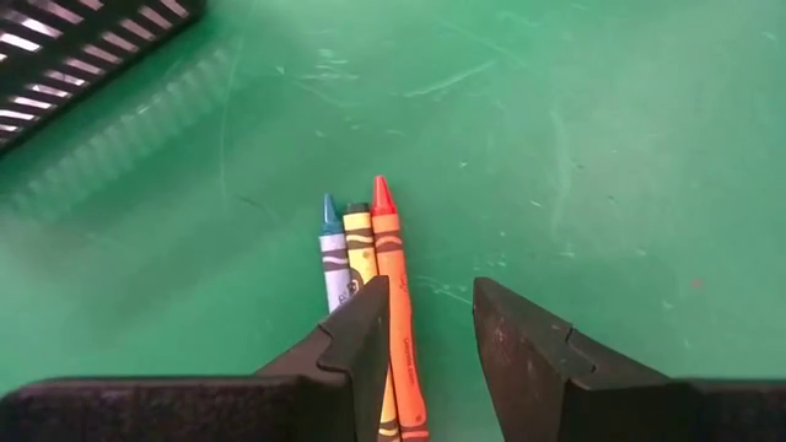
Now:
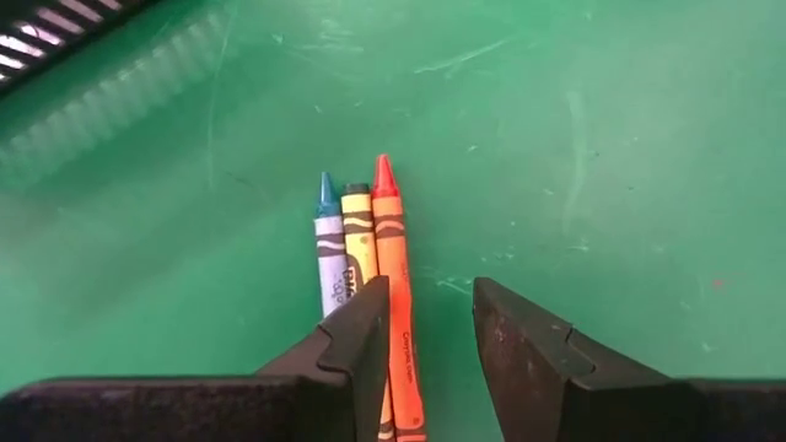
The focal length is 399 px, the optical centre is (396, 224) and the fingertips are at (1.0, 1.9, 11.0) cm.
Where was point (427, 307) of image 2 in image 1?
[426, 313]
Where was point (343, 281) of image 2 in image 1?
[347, 293]
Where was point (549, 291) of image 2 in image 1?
[539, 295]
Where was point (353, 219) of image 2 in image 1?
[354, 235]
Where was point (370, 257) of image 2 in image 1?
[371, 270]
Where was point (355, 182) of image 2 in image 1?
[355, 202]
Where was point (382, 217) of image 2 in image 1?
[381, 233]
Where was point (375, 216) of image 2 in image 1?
[375, 232]
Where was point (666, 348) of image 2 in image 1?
[651, 346]
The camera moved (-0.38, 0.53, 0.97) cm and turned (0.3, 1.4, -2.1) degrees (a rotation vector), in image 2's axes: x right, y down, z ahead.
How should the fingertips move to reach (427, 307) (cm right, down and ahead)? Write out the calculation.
In image 1: (426, 313)
Lens distortion: small
Without the rotation = (426, 313) rotated by (-0.3, -1.4, 2.1) degrees = (413, 316)
Parallax in x = 413 - 427 = -14 px
Pixels from centre = 413 - 396 = 17 px
Depth = (focal length · move right - pixels from centre · move ahead) / parallax = (399 · (-0.38) - 17 · 0.97) / (-14) = (-151.62 - 16.49) / (-14) = -168.11 / (-14) = 12.0 cm
Right of the camera = (x - centre x) · depth / focal length = (427 - 396) · 12.0 / 399 = 0.9 cm
Down from the camera = (y - centre y) · depth / focal length = (307 - 224) · 12.0 / 399 = 2.5 cm
Offset = (right, down, depth) - fingertips = (0.9, 2.5, 12.0) - (1.0, 1.9, 11.0) = (-0.1, 0.6, 1.0) cm
Would the fingertips close on that exact spot? maybe
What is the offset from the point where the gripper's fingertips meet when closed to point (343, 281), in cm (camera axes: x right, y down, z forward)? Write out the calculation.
In image 1: (347, 293)
Lens distortion: small
Without the rotation = (347, 293) rotated by (-0.3, -1.4, 2.1) degrees = (334, 293)
Parallax in y = 293 - 281 = 12 px
Pixels from centre = 293 - 224 = 69 px
Depth = (focal length · move down - pixels from centre · move ahead) / parallax = (399 · 0.53 - 69 · 0.97) / 12 = (211.47 - 66.93) / 12 = 144.54 / 12 = 12.0 cm
Right of the camera = (x - centre x) · depth / focal length = (343 - 396) · 12.0 / 399 = -1.6 cm
Down from the camera = (y - centre y) · depth / focal length = (281 - 224) · 12.0 / 399 = 1.7 cm
Offset = (right, down, depth) - fingertips = (-1.6, 1.7, 12.0) - (1.0, 1.9, 11.0) = (-2.6, -0.2, 1.0) cm
Would the fingertips close on that exact spot? maybe
